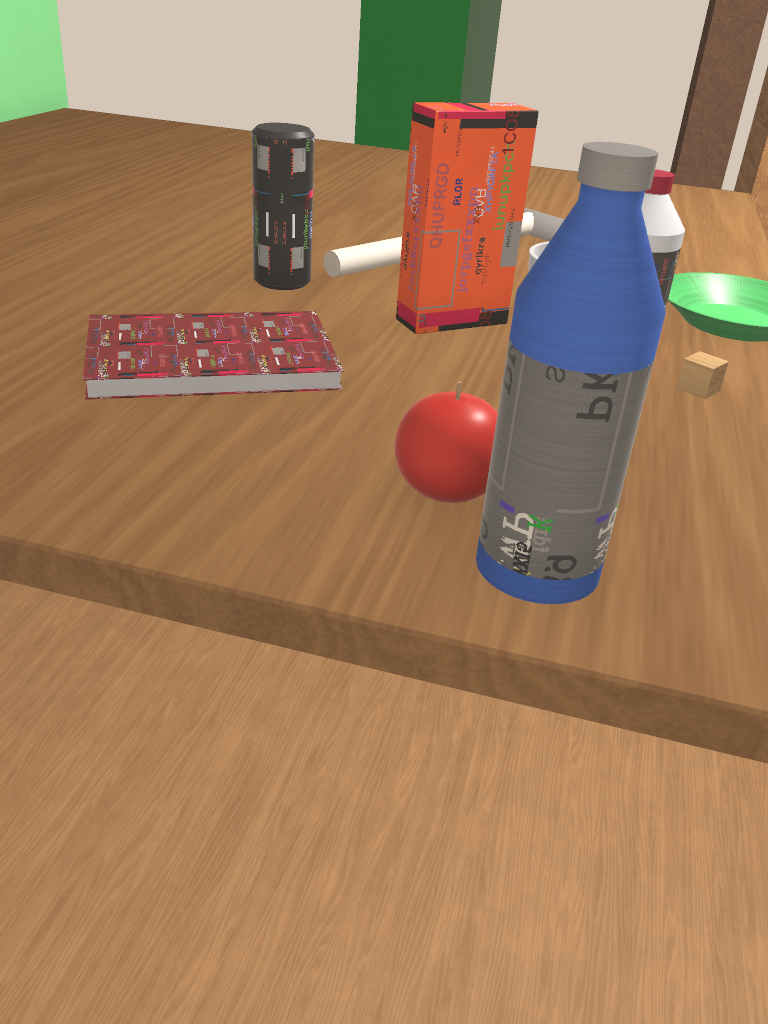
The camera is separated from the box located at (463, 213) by 0.696 m.
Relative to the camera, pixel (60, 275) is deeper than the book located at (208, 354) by 0.164 m.
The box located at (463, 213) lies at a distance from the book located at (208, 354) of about 0.233 m.
